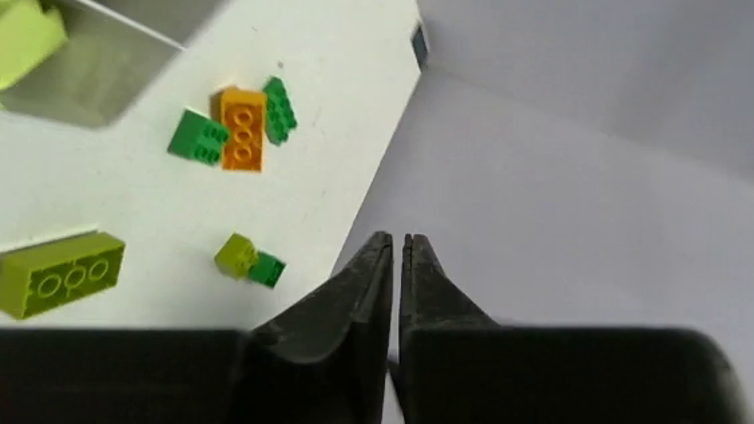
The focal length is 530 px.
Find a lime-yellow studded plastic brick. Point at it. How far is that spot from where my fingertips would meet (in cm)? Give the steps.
Where the fingertips would meet: at (398, 244), depth ~ 14.9 cm
Lime-yellow studded plastic brick: at (48, 274), depth ~ 28.6 cm
Ahead = object depth - fingertip depth = 28.6 - 14.9 = 13.7 cm
Right of the fingertips ~ -19.8 cm
Down from the fingertips ~ 3.3 cm
Straight-line distance = sqrt(ahead**2 + right**2 + down**2) = sqrt(13.7**2 + (-19.8)**2 + 3.3**2) = 24.3 cm
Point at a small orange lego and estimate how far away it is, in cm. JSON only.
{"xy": [242, 107], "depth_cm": 40.0}
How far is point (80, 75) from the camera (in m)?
0.23
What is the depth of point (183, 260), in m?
0.44
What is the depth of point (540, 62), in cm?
73.8
